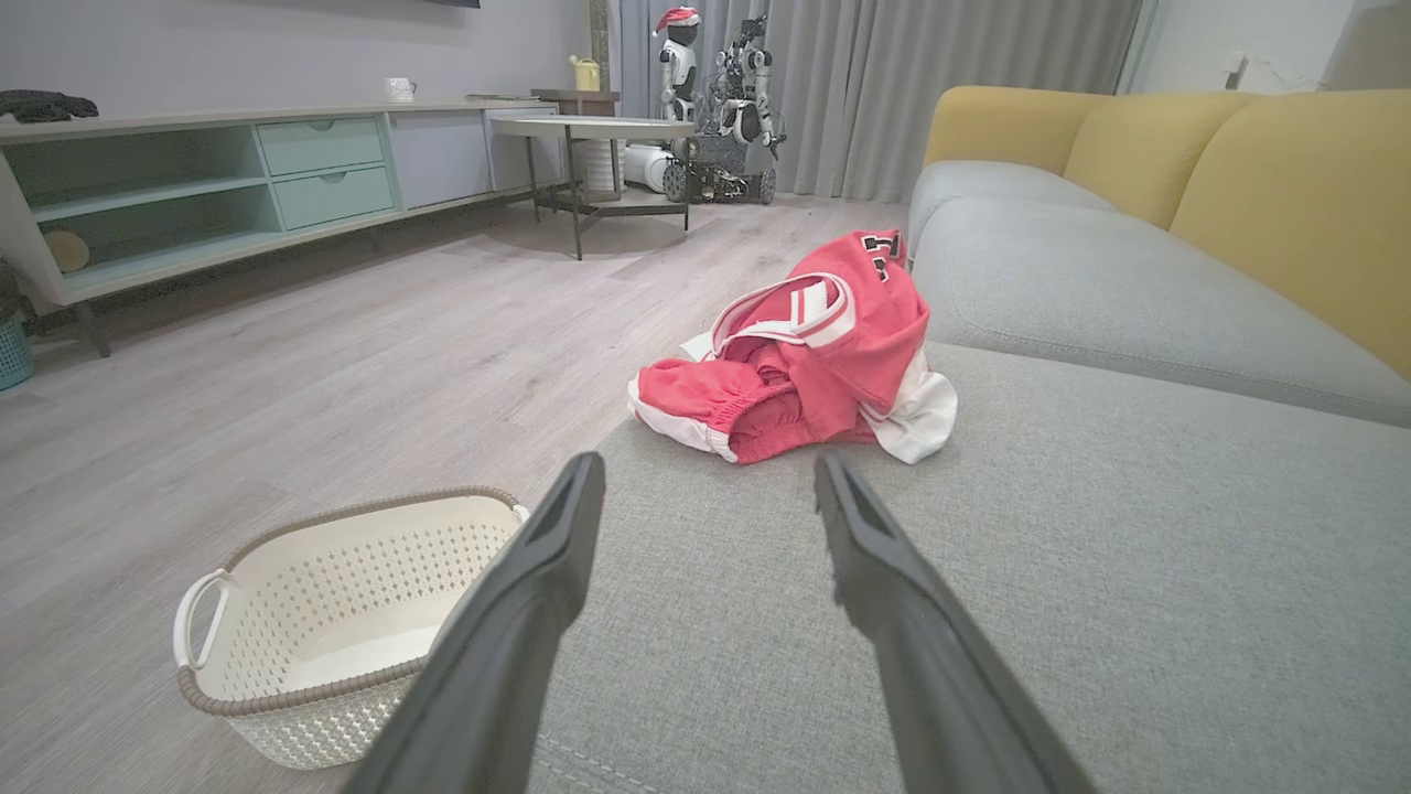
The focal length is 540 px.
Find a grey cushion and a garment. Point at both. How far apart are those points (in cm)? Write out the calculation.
Grey cushion: pixel (1055, 282), depth ~ 74.3 cm
Garment: pixel (810, 373), depth ~ 32.6 cm
Difference in the image plane ~ 45.7 cm
Depth difference = 74.3 - 32.6 = 41.7 cm
Straight-line distance = sqrt(difference in the image plane**2 + depth difference**2) = sqrt(45.7**2 + 41.7**2) = 61.9 cm
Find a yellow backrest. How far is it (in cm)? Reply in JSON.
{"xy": [1149, 130], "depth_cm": 157.7}
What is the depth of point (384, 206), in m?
1.85
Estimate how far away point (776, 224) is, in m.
2.75
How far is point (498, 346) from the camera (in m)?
1.35
